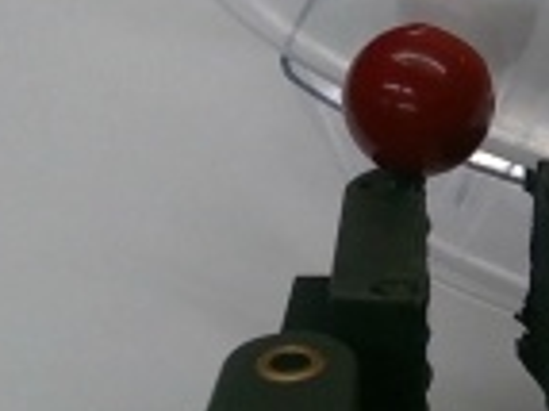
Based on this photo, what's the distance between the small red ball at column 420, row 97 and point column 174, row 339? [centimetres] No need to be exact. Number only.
11
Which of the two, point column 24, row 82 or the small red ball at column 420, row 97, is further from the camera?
point column 24, row 82
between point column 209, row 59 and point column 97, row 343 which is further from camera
point column 209, row 59
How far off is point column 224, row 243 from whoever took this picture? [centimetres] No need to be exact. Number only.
21
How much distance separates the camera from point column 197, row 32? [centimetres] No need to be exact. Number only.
26
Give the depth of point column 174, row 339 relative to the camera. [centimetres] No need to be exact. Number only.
20
